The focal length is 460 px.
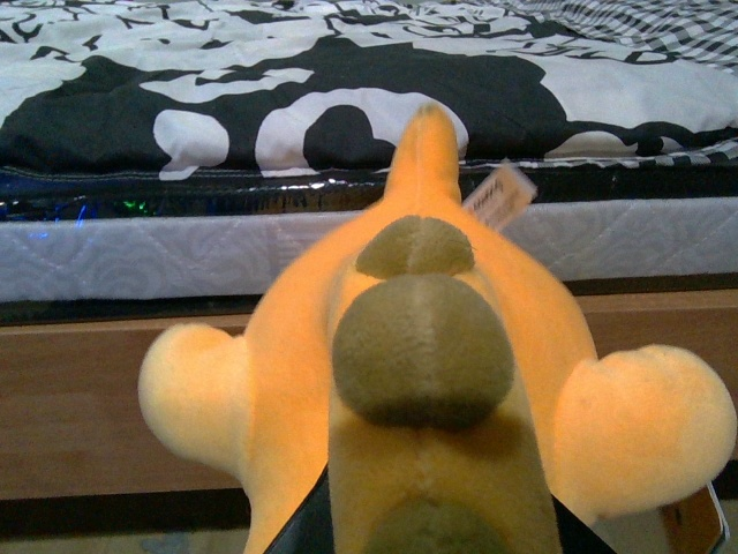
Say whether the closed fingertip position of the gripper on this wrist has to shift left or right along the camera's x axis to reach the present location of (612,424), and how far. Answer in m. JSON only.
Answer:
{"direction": "right", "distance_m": 0.052}

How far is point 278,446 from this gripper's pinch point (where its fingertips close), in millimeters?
36

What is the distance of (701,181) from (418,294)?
298 millimetres

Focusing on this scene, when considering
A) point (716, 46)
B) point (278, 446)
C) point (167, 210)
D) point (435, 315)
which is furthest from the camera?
point (716, 46)

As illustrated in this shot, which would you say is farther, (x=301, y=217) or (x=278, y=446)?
(x=301, y=217)

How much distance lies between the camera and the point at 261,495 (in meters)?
0.110

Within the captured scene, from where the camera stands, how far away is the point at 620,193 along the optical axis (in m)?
0.277

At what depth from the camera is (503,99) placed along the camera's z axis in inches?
10.95

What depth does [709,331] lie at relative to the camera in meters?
0.310

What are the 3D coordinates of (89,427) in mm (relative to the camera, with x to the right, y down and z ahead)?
(-199, 104, 324)

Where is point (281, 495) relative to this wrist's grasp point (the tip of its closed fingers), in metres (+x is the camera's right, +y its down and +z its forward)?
(-0.028, 0.027, 0.006)

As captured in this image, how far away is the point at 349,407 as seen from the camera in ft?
0.213

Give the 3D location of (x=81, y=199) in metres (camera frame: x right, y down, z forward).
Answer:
(-0.162, -0.047, 0.257)

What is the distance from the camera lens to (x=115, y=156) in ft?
0.835

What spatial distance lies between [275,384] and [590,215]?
0.234m

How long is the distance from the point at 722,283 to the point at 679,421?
0.868 feet

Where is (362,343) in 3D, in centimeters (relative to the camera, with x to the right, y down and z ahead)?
(-0.1, 0.8, 6.2)

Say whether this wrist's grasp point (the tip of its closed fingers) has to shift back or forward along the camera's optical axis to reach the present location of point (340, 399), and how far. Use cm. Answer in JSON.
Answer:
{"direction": "back", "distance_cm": 3.4}

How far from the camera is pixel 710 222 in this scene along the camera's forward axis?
0.285 m

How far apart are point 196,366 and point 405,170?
3.82 inches

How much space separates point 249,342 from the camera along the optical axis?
0.431 ft

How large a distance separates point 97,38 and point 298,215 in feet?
1.504

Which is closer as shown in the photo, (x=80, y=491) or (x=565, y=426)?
(x=565, y=426)

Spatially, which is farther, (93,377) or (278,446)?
(93,377)

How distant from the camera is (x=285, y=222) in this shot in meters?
0.265

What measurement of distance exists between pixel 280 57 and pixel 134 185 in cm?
24.3

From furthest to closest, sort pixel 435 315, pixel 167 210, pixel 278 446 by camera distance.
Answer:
pixel 167 210 > pixel 278 446 > pixel 435 315
